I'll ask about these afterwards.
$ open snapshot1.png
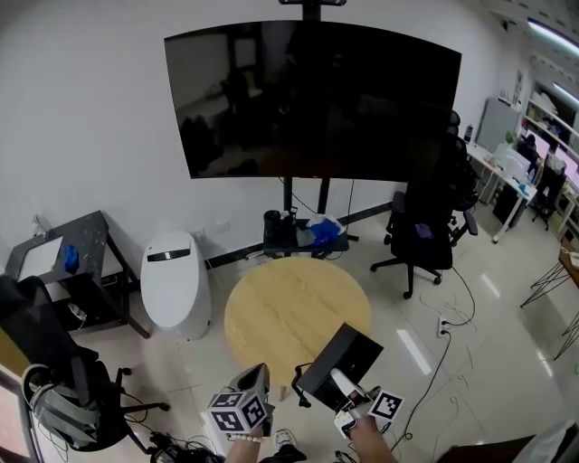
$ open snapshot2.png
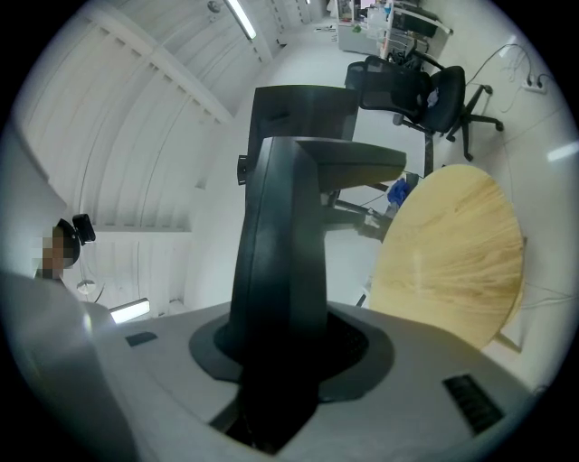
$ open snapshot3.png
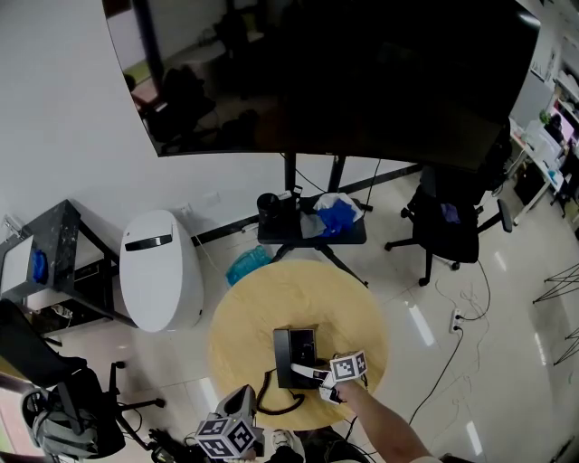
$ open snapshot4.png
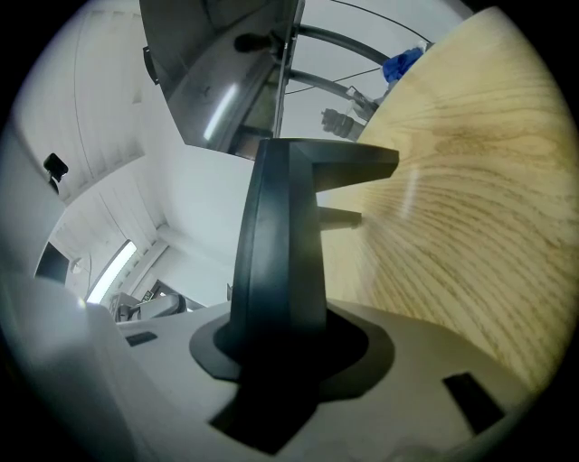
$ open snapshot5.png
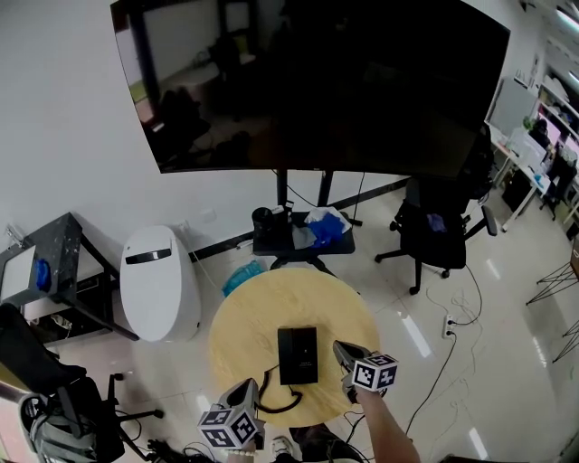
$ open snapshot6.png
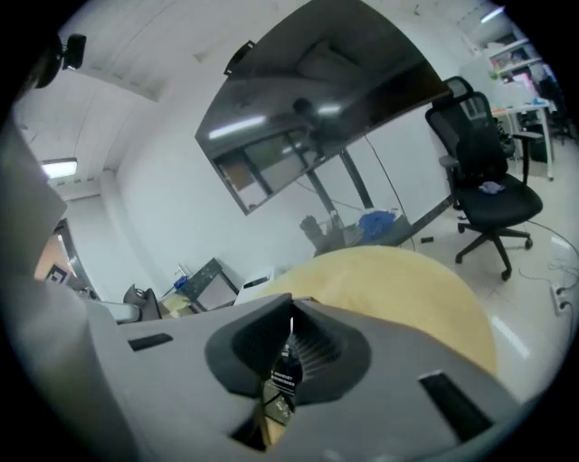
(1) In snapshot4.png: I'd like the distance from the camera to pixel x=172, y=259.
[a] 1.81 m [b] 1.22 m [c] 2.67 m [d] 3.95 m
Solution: [a]
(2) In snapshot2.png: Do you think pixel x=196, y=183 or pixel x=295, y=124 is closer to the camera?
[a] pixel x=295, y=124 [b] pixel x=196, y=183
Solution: [a]
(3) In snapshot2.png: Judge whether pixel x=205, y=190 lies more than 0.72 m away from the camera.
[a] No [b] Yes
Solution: [b]
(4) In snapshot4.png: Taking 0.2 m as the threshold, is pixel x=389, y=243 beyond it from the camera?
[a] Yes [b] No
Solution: [b]
